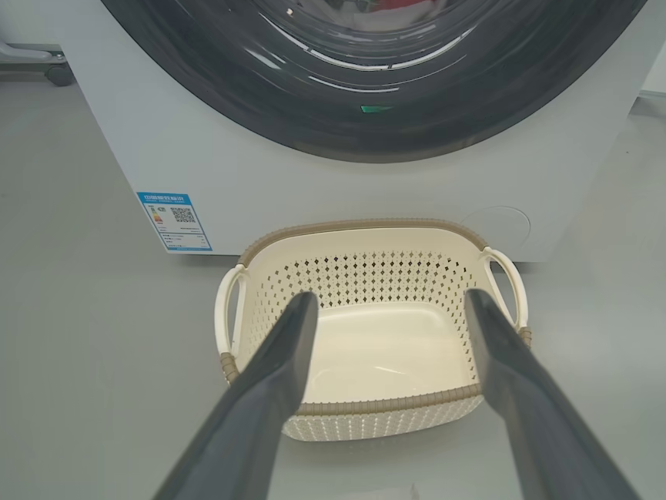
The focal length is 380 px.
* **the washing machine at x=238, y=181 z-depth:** 0.47 metres
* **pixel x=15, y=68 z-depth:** 1.09 metres
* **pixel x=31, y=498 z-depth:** 0.39 metres
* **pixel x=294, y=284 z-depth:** 0.49 metres
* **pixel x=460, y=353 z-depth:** 0.47 metres
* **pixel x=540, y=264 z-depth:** 0.59 metres
